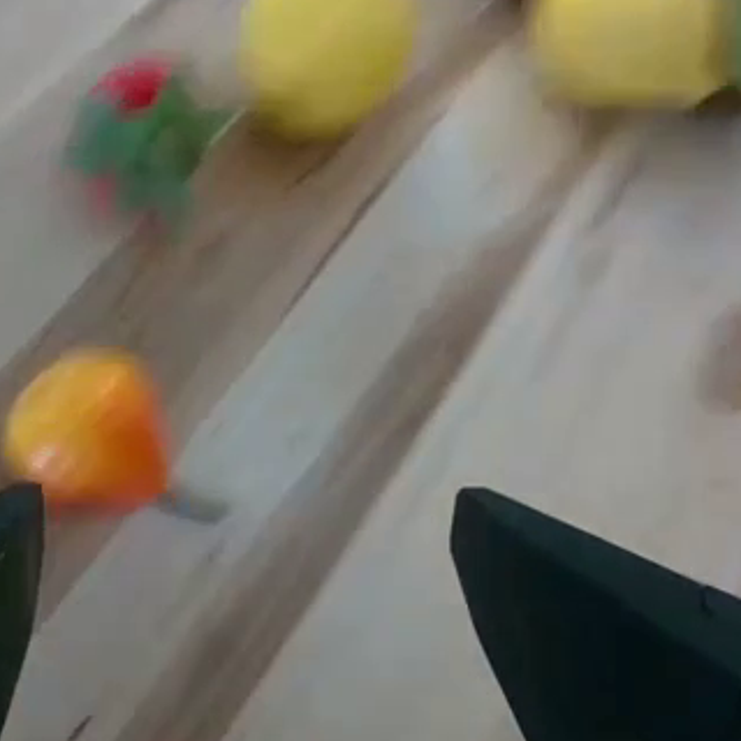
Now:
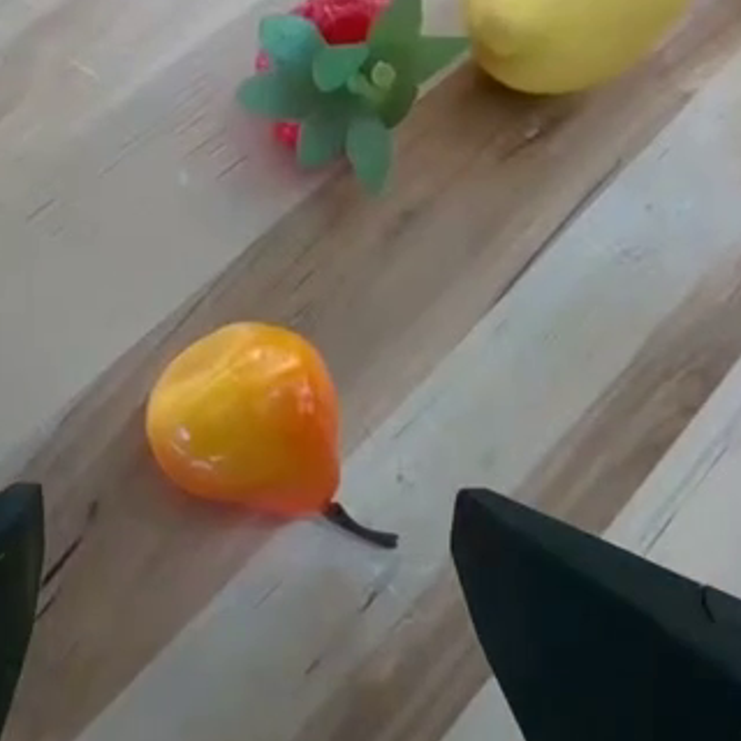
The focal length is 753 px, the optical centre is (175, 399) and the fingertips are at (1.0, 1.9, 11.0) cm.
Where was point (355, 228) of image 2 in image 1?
[172, 258]
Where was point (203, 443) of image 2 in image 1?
[53, 458]
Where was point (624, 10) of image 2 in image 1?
[362, 68]
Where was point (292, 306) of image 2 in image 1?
[126, 327]
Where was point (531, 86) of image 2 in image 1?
[300, 133]
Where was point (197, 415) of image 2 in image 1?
[47, 434]
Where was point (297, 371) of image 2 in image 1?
[123, 391]
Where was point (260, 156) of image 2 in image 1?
[84, 207]
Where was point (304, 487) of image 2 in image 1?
[140, 481]
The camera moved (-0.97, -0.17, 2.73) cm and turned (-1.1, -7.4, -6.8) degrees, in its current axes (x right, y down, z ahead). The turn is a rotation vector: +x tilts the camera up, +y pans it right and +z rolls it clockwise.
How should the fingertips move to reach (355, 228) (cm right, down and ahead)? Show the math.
In image 1: (172, 258)
Lens distortion: small
Without the rotation = (172, 258) rotated by (1.1, 7.4, 6.8) degrees = (288, 248)
Shift in x = 288 - 355 = -67 px
Pixels from centre = 288 - 175 = 113 px
Depth = (focal length * move right - pixels from centre * move ahead) / shift = (753 * (-0.97) - 113 * 2.73) / (-67) = (-730.41 - 308.49) / (-67) = -1038.9 / (-67) = 15.5 cm
Right of the camera = (x - centre x) * depth / focal length = (355 - 175) * 15.5 / 753 = 3.7 cm
Down from the camera = (y - centre y) * depth / focal length = (228 - 399) * 15.5 / 753 = -3.5 cm
From the fingertips = (right, down, depth) - fingertips = (3.7, -3.5, 15.5) - (1.0, 1.9, 11.0) = (2.7, -5.4, 4.5) cm
Between the fingers? no
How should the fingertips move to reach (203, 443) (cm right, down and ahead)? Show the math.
In image 1: (53, 458)
Lens distortion: small
Without the rotation = (53, 458) rotated by (1.1, 7.4, 6.8) degrees = (146, 434)
Shift in x = 146 - 203 = -57 px
Pixels from centre = 146 - 175 = -29 px
Depth = (focal length * move right - pixels from centre * move ahead) / shift = (753 * (-0.97) - (-29) * 2.73) / (-57) = (-730.41 - (-79.17)) / (-57) = -651.24 / (-57) = 11.4 cm
Right of the camera = (x - centre x) * depth / focal length = (203 - 175) * 11.4 / 753 = 0.4 cm
Down from the camera = (y - centre y) * depth / focal length = (443 - 399) * 11.4 / 753 = 0.7 cm
From the fingertips = (right, down, depth) - fingertips = (0.4, 0.7, 11.4) - (1.0, 1.9, 11.0) = (-0.6, -1.2, 0.4) cm
Between the fingers? maybe
